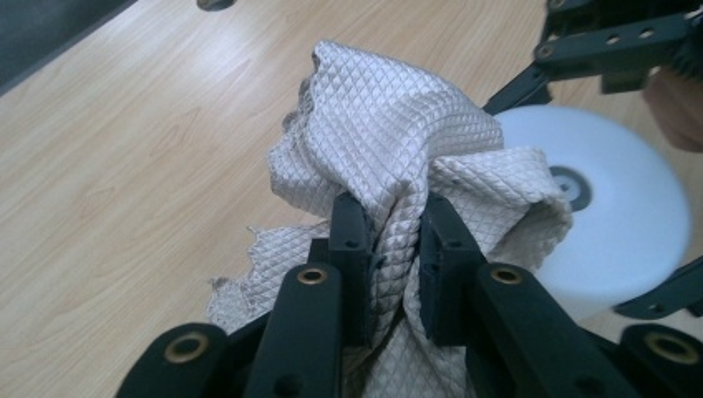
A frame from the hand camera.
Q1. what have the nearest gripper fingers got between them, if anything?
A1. they're pinching a bunched-up, light grey cloth with a diamond pattern.

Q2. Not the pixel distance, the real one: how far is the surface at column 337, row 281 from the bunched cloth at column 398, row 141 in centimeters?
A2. 4.4

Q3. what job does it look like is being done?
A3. probably wiping a round white object

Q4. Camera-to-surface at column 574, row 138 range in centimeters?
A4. 14.1

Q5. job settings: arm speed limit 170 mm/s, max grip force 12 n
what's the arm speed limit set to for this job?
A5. 170 mm/s

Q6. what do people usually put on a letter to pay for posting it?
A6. a postage stamp

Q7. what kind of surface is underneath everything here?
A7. it's a light wood-grain surface, like a table top.

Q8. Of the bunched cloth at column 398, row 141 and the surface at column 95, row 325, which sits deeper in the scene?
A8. surface at column 95, row 325

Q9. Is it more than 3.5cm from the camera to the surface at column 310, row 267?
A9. yep

